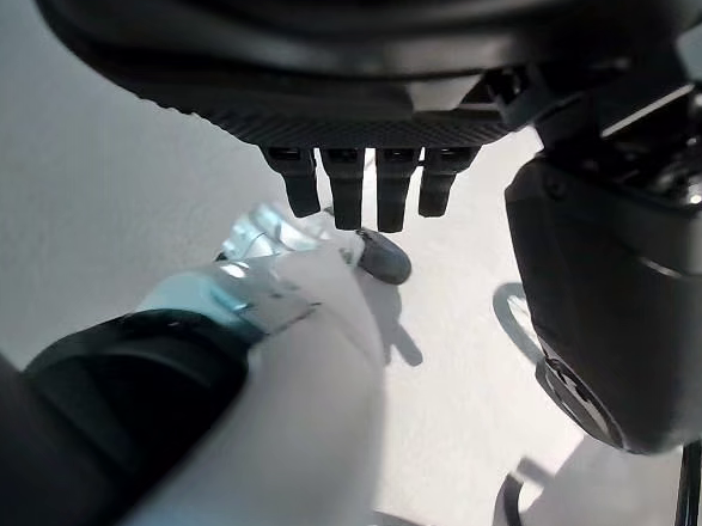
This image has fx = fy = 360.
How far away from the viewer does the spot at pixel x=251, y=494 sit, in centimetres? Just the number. 9.8
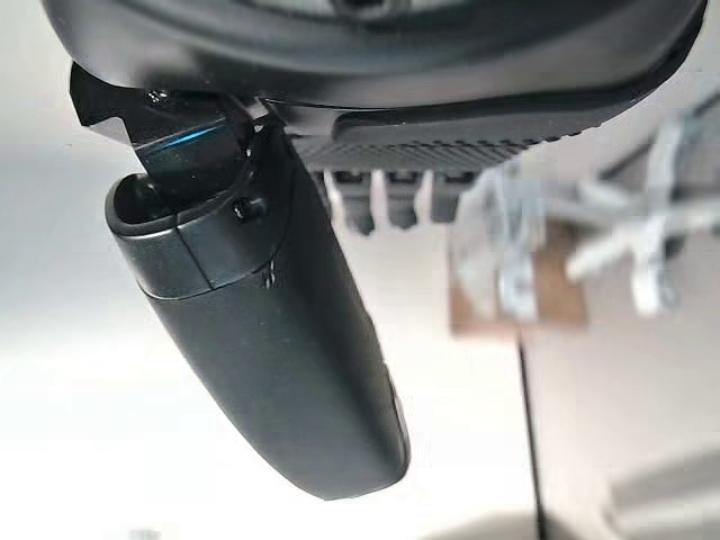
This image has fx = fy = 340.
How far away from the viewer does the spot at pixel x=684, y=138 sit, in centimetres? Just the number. 86.7
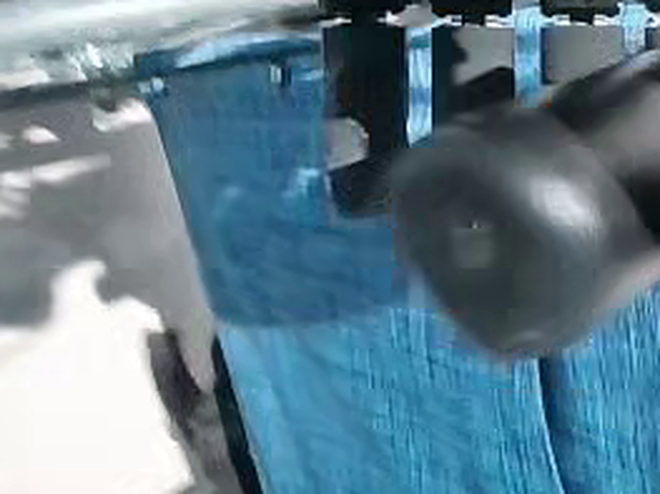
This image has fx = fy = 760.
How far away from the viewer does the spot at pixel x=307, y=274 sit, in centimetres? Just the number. 28.8
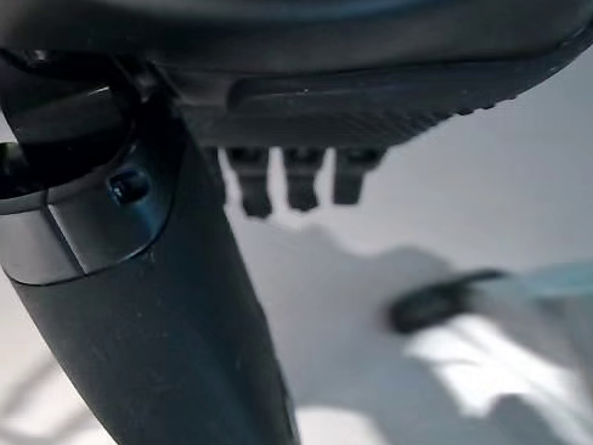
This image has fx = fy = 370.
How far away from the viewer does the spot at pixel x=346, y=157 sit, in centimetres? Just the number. 14.1
